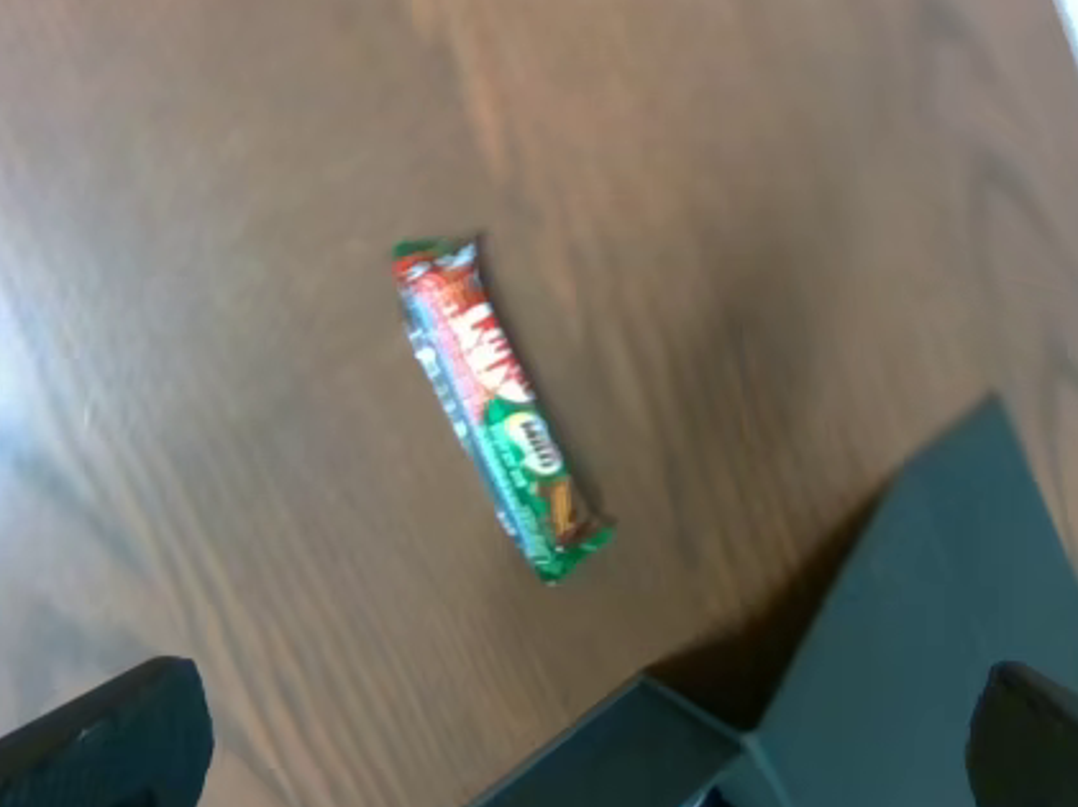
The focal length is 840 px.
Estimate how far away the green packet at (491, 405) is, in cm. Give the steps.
True size ≈ 3.3 cm
Edges: (454, 423), (530, 388)
Apparent size = sqrt((530 - 454)^2 + (423 - 388)^2) = 84 px
Distance from the camera = focal length * true size / apparent size = 840 * 3.3 / 84 = 33.0 cm
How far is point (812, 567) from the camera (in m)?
0.391
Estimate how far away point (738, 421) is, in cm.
37.5
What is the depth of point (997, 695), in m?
0.089
